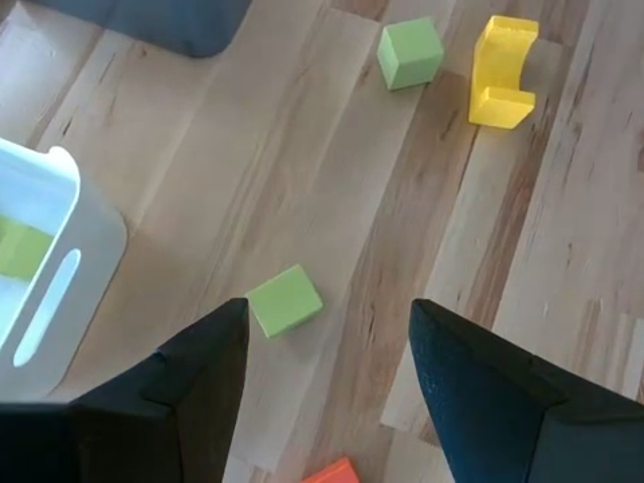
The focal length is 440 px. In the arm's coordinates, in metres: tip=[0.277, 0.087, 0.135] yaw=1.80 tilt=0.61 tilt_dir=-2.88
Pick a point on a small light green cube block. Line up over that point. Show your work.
Small light green cube block: pixel (411, 52)
Where the gripper would land: (320, 344)
Error right in the image ≈ 0.058 m
Error up in the image ≈ 0.174 m
Image right, in the arm's axes = (cos(yaw), sin(yaw)) = (cos(1.80), sin(1.80)) = (-0.227, 0.974)
Image up, in the arm's axes = (-sin(yaw), cos(yaw)) = (-0.974, -0.227)
Move = error right × image right + error up × image up = 0.058 × (-0.227, 0.974) + 0.174 × (-0.974, -0.227) = (-0.183, 0.017) m
Target = tip + move = (0.277, 0.087) + (-0.183, 0.017) = (0.094, 0.104) m
Length of the move = √((-0.183)² + 0.017²) = 0.184 m
Lined up before moving (within 0.02 m)? 0.184 ≥ 0.02, so no
